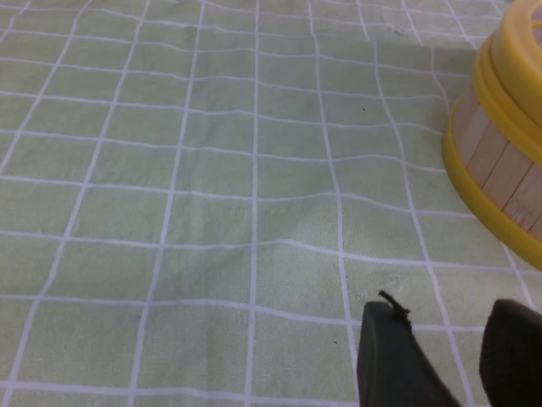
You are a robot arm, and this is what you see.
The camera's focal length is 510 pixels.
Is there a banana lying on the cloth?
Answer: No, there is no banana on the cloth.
Estimate the distance between the camera and the point @ (x=517, y=180). (in cm) A rough figure will do. Leave out the unit.
Answer: 26
how far the surface at (x=168, y=135) from the point @ (x=517, y=180)
(in cm) A rough figure will do. Leave out the unit.
Answer: 19
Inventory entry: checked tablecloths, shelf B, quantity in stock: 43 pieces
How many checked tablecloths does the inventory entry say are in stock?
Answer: The entry lists 43 pieces in stock.
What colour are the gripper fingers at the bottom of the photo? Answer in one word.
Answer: Black
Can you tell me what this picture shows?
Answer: A pale green cloth with a grid of light lines covers a surface, with part of a round yellow and beige object at the right and dark gripper fingers at the bottom right.
If I'm looking through this camera, how far away is the surface at (x=107, y=189) in cm? A rough figure will do. Leave out the unit.
Answer: 26
